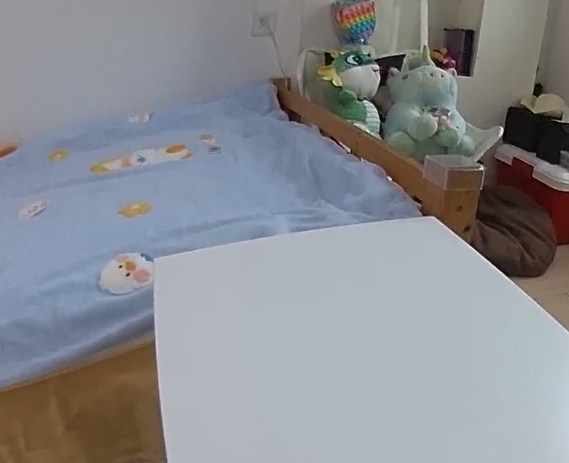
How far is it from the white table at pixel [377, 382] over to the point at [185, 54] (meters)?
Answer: 1.443 meters.
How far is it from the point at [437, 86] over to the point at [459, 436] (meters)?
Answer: 1.240 meters.
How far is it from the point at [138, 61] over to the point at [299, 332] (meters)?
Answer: 1.383 meters.
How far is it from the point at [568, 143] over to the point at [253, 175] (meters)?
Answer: 1.178 meters.
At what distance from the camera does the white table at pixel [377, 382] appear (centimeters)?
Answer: 30.1 centimeters.
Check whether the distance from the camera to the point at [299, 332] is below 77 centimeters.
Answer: Yes.
